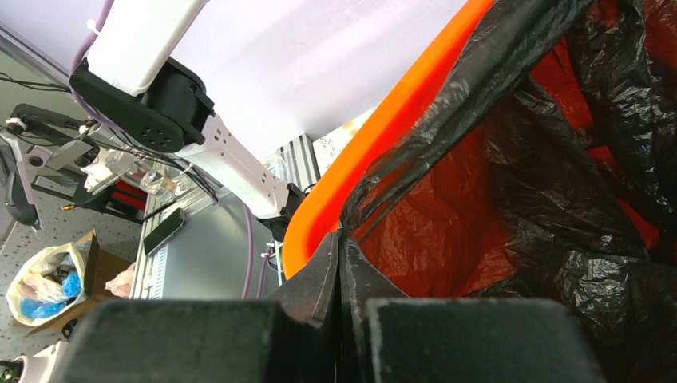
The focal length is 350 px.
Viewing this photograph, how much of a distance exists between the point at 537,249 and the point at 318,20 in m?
0.594

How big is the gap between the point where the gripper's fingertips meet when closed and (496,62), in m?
0.104

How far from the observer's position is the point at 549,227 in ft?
0.982

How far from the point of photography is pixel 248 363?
0.031m

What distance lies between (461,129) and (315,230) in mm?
107

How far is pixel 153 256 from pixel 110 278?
3.764 feet

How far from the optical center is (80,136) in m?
0.751

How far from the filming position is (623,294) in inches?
10.33

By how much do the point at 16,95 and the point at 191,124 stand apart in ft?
3.412

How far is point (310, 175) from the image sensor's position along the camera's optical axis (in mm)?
805

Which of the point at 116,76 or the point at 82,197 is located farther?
the point at 82,197

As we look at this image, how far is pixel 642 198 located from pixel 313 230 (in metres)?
0.251

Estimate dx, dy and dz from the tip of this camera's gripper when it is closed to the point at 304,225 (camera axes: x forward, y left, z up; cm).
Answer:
(6.9, 2.3, -0.1)

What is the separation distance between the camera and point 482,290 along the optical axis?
0.318 metres

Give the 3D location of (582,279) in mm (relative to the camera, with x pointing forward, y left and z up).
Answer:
(281, -198, -69)

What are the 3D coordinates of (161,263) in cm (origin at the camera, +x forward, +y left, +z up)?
(89.7, 47.1, -17.8)

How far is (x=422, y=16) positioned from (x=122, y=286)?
1.170 metres

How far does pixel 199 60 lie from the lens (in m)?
0.693

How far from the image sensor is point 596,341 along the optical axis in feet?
0.875

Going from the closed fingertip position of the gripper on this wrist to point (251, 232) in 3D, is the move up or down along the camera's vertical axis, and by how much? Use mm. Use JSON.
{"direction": "down", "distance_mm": 66}

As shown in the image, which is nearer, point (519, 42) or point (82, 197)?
point (519, 42)

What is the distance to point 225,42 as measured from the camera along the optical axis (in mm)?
680

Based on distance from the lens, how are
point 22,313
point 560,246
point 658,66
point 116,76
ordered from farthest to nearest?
point 22,313
point 116,76
point 560,246
point 658,66

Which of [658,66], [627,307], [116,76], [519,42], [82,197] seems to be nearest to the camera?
[519,42]

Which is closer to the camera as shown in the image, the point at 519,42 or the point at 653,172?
the point at 519,42

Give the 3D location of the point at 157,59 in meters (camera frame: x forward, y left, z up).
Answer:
(0.333, 0.179, 0.133)

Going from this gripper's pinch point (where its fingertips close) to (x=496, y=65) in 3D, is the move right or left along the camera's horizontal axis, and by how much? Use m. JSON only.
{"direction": "right", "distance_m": 0.070}
